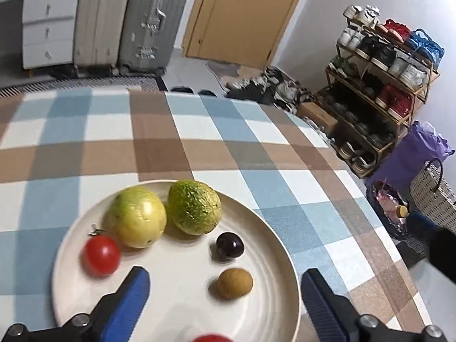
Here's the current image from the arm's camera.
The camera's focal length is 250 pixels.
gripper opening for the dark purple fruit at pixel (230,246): 1.0 in
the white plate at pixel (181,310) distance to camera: 8.2 in
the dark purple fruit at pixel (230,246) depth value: 9.6 in
